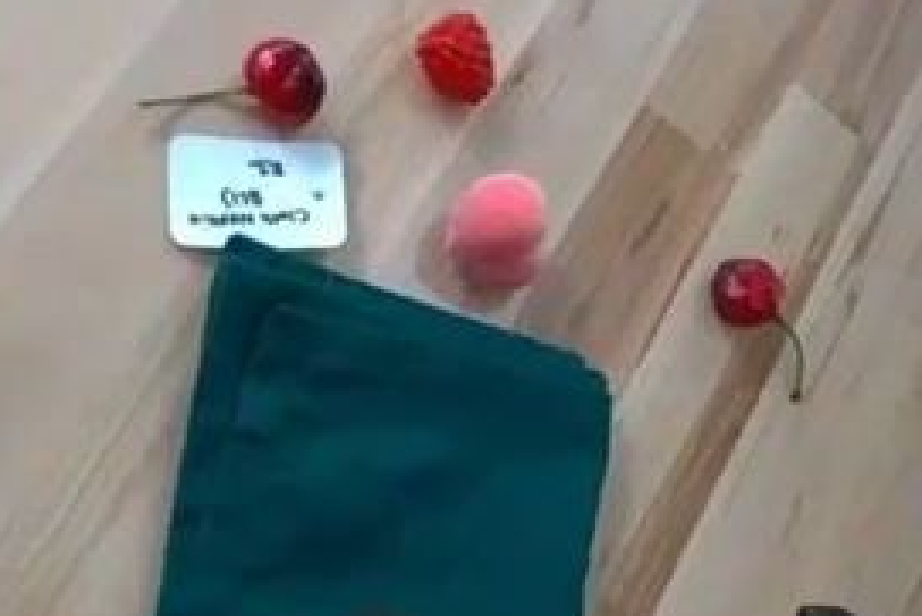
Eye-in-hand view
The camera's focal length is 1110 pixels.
| camera depth of the dark green cloth (metres) | 0.320 |
| the white tag span (metres) | 0.050 |
